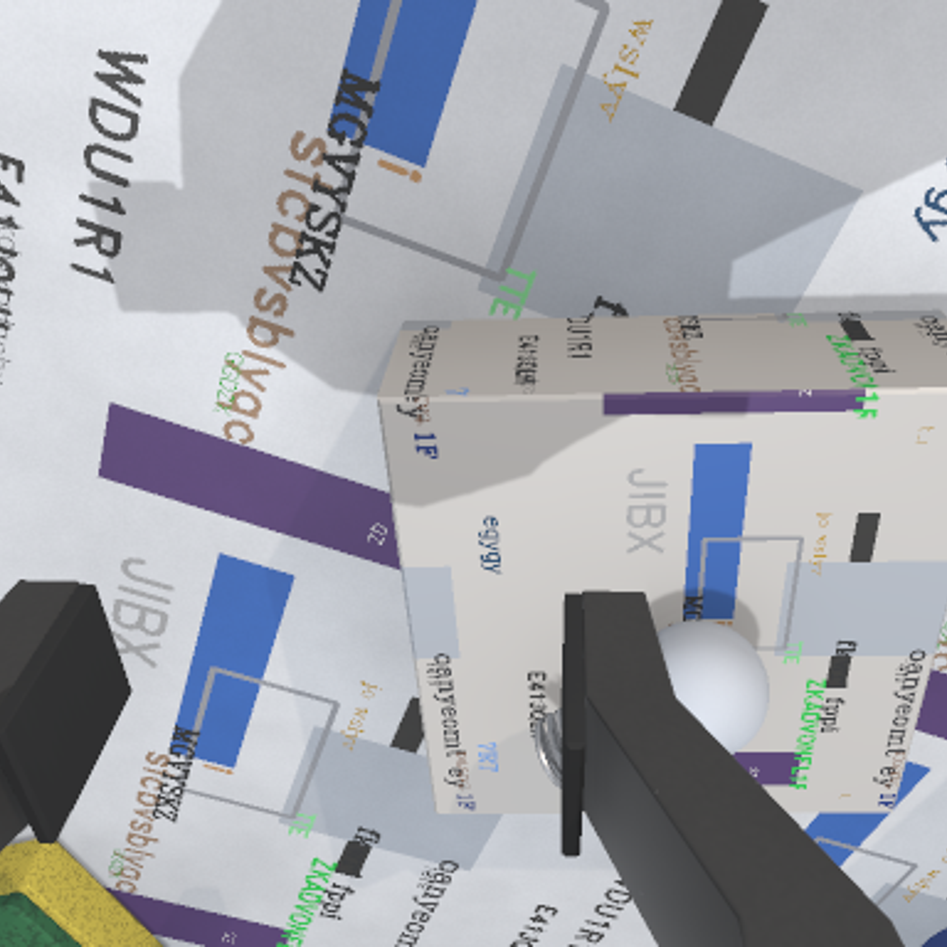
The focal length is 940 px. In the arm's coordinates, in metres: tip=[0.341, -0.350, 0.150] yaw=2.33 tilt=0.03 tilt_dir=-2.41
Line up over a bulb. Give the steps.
Bulb: at (701, 681)
Going straight down, the gripper lands at: (432, 318)
Offset right in the image ≈ 0.054 m
Offset up in the image ≈ -0.047 m
Image right, in the arm's axes = (cos(yaw), sin(yaw)) = (cos(2.33), sin(2.33)) = (-0.688, 0.725)
Image up, in the arm's axes = (-sin(yaw), cos(yaw)) = (-0.725, -0.688)
Move = offset right * image right + offset up * image up = 0.054 * (-0.688, 0.725) + (-0.047) * (-0.725, -0.688) = (-0.003, 0.071) m
New position = tip + move = (0.341, -0.350) + (-0.003, 0.071) = (0.338, -0.279) m
Length of the move = sqrt((-0.003)^2 + 0.071^2) = 0.071 m
Already lined up (within 0.02 m)? 0.071 >= 0.02, so no
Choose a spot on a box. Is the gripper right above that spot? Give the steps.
Box: at (694, 506)
Going straight down, the gripper lands at: (432, 318)
Offset right in the image ≈ 0.054 m
Offset up in the image ≈ -0.023 m
Image right, in the arm's axes = (cos(yaw), sin(yaw)) = (cos(2.33), sin(2.33)) = (-0.688, 0.725)
Image up, in the arm's axes = (-sin(yaw), cos(yaw)) = (-0.725, -0.688)
Move = offset right * image right + offset up * image up = 0.054 * (-0.688, 0.725) + (-0.023) * (-0.725, -0.688) = (-0.020, 0.055) m
New position = tip + move = (0.341, -0.350) + (-0.020, 0.055) = (0.321, -0.295) m
Length of the move = sqrt((-0.020)^2 + 0.055^2) = 0.059 m
Lined up (within 0.02 m)? 0.059 >= 0.02, so no
